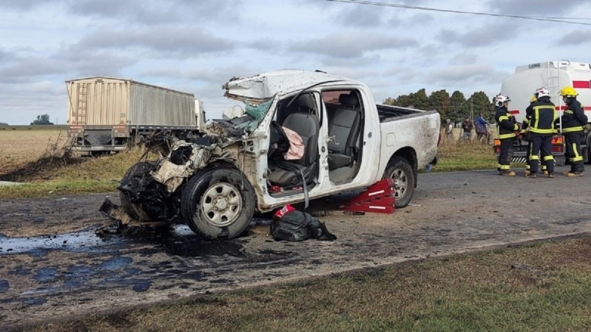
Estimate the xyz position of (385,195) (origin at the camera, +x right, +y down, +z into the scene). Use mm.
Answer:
(1262, 408, 7691)

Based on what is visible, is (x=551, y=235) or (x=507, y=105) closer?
(x=551, y=235)

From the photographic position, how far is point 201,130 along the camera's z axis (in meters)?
6.78

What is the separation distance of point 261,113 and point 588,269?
3736mm

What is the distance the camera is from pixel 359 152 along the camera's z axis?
7438 mm

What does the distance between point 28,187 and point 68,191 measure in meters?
1.07

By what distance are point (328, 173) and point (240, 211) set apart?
1539mm

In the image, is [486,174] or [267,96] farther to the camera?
[486,174]

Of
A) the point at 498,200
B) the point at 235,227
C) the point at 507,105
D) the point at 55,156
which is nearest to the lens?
the point at 235,227

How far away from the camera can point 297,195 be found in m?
6.68

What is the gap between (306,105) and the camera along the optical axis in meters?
7.16

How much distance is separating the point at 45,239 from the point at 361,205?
412 centimetres

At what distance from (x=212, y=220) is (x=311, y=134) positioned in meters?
1.76

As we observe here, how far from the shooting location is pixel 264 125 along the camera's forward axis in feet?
20.8

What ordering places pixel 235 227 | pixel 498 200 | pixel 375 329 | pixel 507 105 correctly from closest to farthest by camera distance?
pixel 375 329 < pixel 235 227 < pixel 498 200 < pixel 507 105

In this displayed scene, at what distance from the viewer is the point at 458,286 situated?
4270 mm

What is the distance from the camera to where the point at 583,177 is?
12.4 m

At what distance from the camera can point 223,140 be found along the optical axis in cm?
614

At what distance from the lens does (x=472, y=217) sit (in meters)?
7.49

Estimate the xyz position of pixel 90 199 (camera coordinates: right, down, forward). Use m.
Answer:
(-3.44, 0.57, 9.20)

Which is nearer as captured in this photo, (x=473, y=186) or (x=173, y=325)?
(x=173, y=325)

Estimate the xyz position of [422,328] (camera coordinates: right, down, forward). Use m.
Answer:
(0.79, 1.01, 3.40)

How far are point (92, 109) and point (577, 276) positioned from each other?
2288 centimetres
